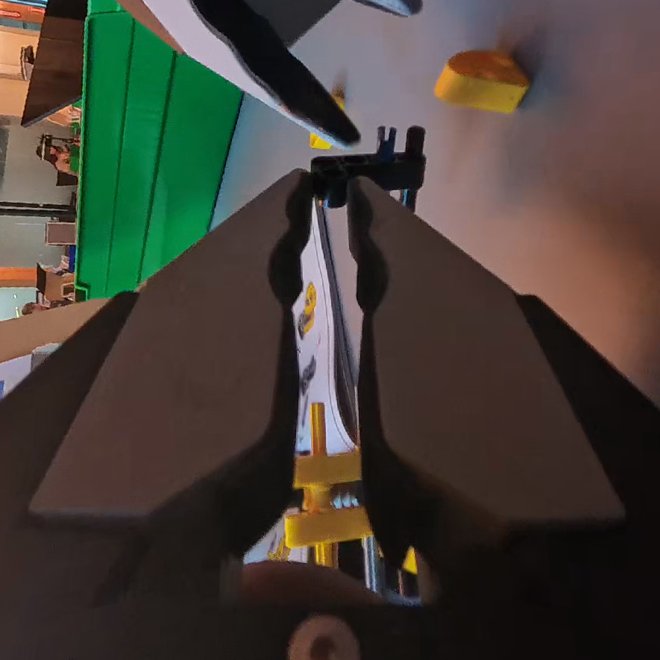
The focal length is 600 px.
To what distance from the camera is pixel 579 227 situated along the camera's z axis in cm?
12.9

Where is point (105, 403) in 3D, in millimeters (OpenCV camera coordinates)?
(-29, 9, 79)

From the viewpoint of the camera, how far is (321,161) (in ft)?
0.479

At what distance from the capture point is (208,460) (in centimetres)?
7.3

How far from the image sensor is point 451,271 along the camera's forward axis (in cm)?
10.0

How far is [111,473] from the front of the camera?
7.2 centimetres

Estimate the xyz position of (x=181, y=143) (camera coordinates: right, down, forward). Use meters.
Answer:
(-0.105, -0.134, 0.409)

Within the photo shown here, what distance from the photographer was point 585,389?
8.1 centimetres

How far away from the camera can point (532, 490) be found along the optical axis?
0.070 metres

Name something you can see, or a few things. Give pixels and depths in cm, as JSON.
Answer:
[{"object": "blue pin", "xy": [387, 148], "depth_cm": 14.9}, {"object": "green bin", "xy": [157, 162], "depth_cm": 41.6}]

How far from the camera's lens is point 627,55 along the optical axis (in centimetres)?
11.4
